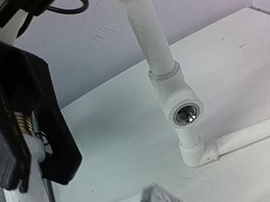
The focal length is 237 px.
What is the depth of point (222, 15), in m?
0.606
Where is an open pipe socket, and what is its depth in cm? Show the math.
Position in the image: (186, 113)
Opposite edges: (174, 121), (199, 108)
Apparent span = √((199 - 174)² + (121 - 108)²) = 28 px
Physical span ≈ 2.8 cm
Depth = focal length · physical span / apparent span = 237 · 2.8 / 28 = 23.7 cm
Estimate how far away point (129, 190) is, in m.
0.365
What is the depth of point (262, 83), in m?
0.390
